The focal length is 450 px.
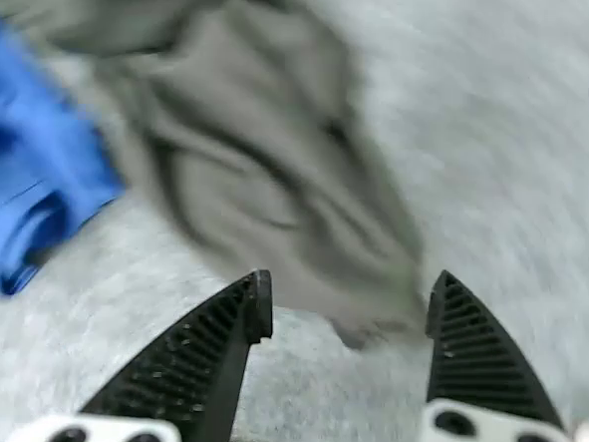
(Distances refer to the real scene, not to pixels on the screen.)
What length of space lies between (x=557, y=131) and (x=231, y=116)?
20.2 cm

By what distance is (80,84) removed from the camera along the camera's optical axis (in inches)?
10.49

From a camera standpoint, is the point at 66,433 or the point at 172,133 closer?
the point at 66,433

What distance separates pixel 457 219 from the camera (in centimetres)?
28.5

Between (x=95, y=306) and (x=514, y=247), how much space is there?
0.260 metres

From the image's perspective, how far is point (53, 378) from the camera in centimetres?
27.5

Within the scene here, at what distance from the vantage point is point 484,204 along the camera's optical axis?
0.934 feet

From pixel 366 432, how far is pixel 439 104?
0.685 feet

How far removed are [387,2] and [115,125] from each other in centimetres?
18.0

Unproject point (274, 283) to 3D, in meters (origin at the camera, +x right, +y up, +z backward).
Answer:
(-0.012, -0.039, -0.279)

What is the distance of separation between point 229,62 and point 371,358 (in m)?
0.202

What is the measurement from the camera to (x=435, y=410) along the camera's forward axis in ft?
0.252

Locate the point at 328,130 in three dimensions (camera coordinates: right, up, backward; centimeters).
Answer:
(2.1, 5.6, -27.8)

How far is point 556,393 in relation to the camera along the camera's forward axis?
0.965 ft

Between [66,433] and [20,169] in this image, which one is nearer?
[66,433]

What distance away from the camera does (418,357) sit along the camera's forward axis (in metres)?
0.288

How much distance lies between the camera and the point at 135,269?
0.274m

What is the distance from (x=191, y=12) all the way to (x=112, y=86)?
65 mm

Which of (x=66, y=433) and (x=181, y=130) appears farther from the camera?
(x=181, y=130)

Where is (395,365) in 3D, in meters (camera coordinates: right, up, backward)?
(0.063, -0.090, -0.287)

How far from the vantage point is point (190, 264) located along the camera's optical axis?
0.275m
